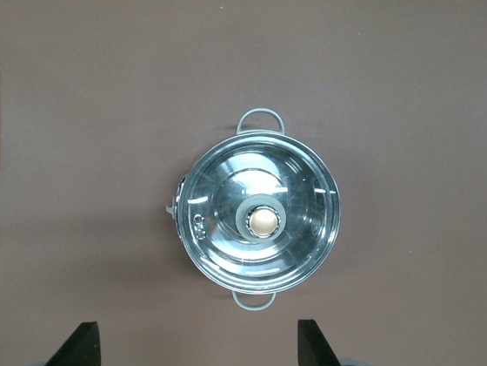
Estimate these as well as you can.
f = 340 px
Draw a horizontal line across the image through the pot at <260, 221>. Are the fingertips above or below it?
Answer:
below
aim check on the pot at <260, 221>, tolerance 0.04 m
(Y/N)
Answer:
N
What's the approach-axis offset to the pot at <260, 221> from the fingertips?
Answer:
282 mm
